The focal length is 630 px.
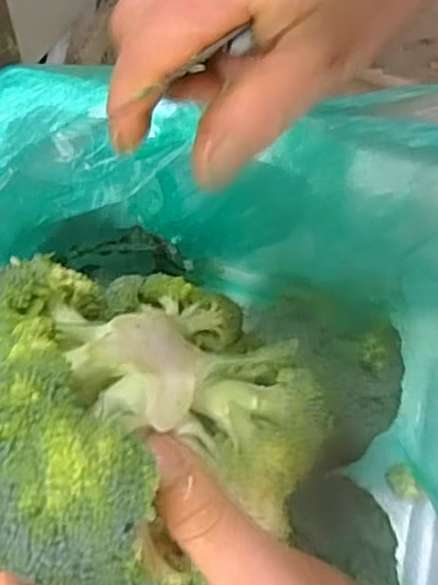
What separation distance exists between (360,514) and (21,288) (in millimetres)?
336

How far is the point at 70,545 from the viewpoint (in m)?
0.172

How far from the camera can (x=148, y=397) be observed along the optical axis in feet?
0.709

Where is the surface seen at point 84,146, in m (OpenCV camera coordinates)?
(-0.081, -0.088, 0.366)

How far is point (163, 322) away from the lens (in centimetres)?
23.9

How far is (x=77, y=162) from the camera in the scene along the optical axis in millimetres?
372

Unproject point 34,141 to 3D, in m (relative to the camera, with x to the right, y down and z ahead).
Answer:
(-0.107, -0.087, 0.348)

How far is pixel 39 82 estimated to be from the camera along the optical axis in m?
0.368

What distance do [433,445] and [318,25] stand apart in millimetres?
451

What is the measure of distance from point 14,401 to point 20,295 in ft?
0.167

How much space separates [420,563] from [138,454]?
0.446 meters

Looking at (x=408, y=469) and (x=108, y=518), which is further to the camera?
(x=408, y=469)

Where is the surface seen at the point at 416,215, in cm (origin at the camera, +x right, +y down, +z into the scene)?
(11.3, -4.8, 39.3)

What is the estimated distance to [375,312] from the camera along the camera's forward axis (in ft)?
1.953

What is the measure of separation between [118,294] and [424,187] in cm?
20.3

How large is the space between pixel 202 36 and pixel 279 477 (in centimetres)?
14.8

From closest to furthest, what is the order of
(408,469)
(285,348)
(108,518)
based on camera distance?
(108,518) < (285,348) < (408,469)

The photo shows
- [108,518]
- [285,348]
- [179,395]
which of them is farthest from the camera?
[285,348]

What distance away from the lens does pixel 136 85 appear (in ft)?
0.640

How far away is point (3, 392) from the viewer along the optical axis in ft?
0.604

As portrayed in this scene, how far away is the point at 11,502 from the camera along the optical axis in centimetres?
17.3

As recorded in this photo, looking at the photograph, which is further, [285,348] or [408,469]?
[408,469]
